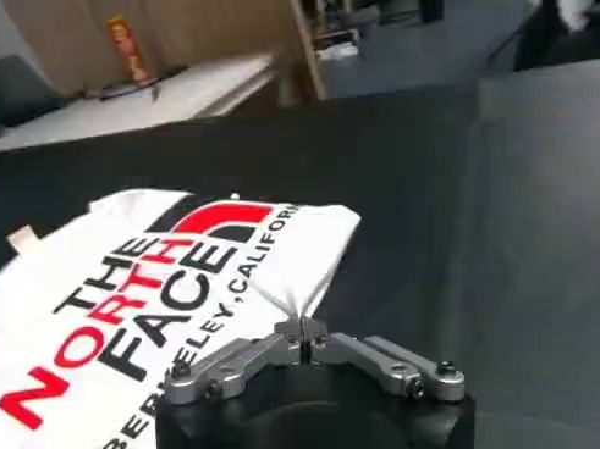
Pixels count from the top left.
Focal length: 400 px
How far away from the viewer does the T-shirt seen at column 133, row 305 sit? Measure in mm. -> About 267 mm.
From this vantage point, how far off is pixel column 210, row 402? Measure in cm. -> It's 12.5 cm away.
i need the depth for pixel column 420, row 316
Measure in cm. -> I'd estimate 21.3 cm.
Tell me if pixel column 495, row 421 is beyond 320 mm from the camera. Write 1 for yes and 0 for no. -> 0
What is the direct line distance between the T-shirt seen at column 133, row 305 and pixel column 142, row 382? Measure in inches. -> Approximately 2.8 in.
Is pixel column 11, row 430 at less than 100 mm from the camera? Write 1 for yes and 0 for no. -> 0
